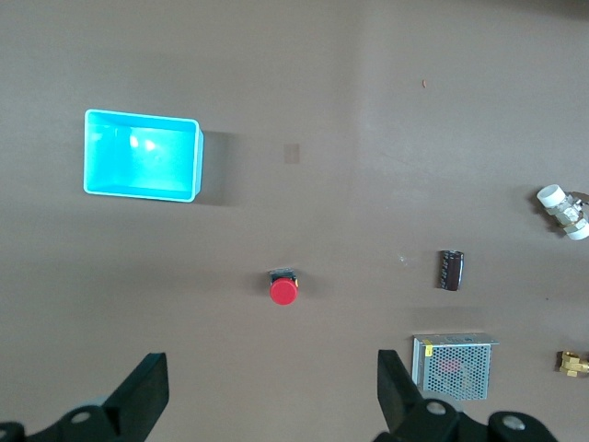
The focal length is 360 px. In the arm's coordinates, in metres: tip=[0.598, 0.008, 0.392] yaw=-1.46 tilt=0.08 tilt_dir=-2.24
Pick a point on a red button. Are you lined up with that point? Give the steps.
Red button: at (283, 288)
Where the gripper would land: (277, 228)
Error right in the picture ~ 0.007 m
Error up in the picture ~ -0.072 m
Picture right, in the arm's axes = (cos(yaw), sin(yaw)) = (cos(-1.46), sin(-1.46)) = (0.111, -0.994)
Picture up, in the arm's axes = (-sin(yaw), cos(yaw)) = (0.994, 0.111)
Move = error right * picture right + error up * picture up = 0.007 * (0.111, -0.994) + (-0.072) * (0.994, 0.111) = (-0.071, -0.015) m
Goal = tip + move = (0.598, 0.008) + (-0.071, -0.015) = (0.527, -0.007) m
Distance to move = sqrt((-0.071)**2 + (-0.015)**2) = 0.073 m
Lined up (within 0.02 m)? 0.073 >= 0.02, so no
